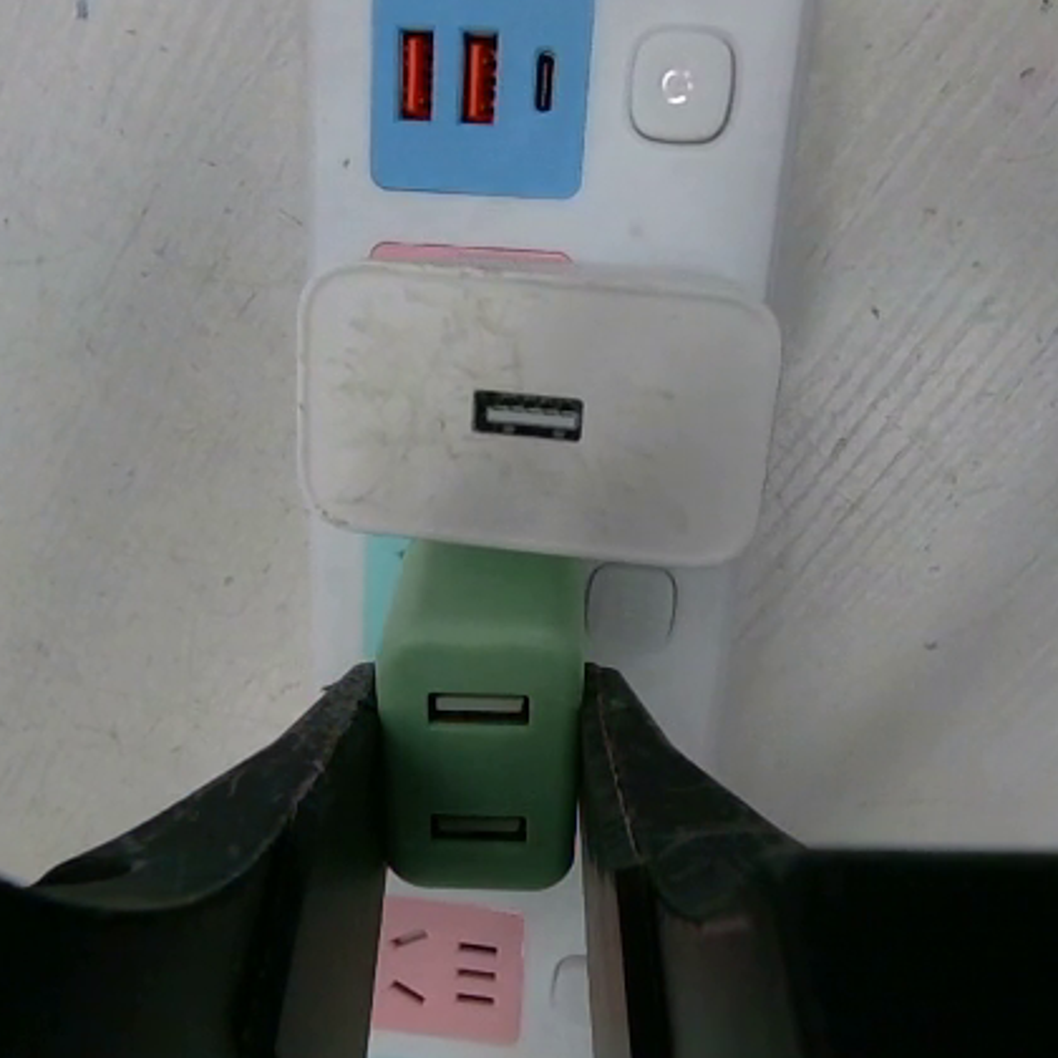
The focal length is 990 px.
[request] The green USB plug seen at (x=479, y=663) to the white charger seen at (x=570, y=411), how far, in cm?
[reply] Straight line: 3.2 cm.
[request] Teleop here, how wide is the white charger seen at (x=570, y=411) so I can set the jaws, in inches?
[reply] Around 1.2 in across.
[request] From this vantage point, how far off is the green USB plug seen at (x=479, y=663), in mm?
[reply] Its depth is about 119 mm.
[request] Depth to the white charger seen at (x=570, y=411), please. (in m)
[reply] Somewhere near 0.110 m.
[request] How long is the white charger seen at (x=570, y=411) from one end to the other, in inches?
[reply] 2.1 in end to end.
